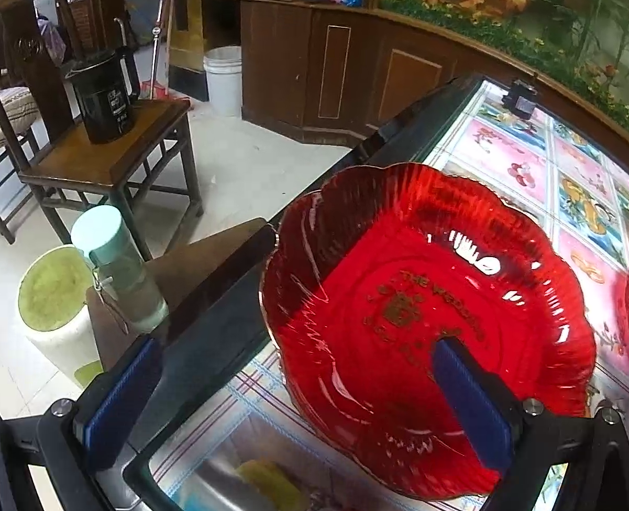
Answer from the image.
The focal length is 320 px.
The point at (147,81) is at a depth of 73.1 inches.
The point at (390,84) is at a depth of 49.0 inches.
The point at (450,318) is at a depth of 7.5 inches.
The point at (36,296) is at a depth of 20.5 inches.
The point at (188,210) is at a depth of 44.2 inches.
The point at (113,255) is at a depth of 11.3 inches.
